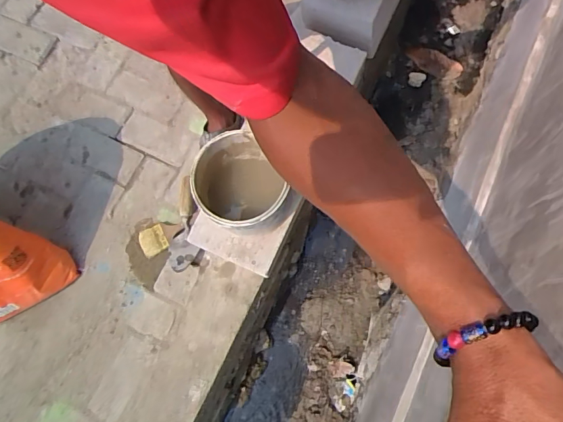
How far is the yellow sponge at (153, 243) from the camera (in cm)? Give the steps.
Edge pixels: (146, 228), (158, 254)
Actual size ≈ 7.4 cm
Size in the image = sqrt((158 - 146)^2 + (254 - 228)^2) = 29 px
Focal length ≈ 420 px
Distance = focal length * actual size / size in the image = 420 * 7.4 / 29 = 107.2 cm
